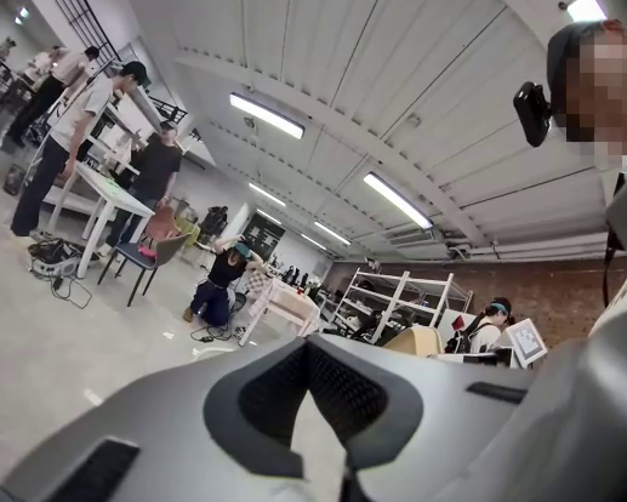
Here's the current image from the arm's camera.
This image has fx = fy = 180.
The distance from the camera to point column 210, row 135 is 352 cm.
The direct distance between point column 210, row 135 and point column 226, row 289 works out to 389 cm.
As far as I can tell, point column 341, row 115 is 184 cm from the camera.
Measured from the camera, point column 312, row 240 is 517 cm away.
Point column 305, row 146 has a depth from the camera of 275 cm.
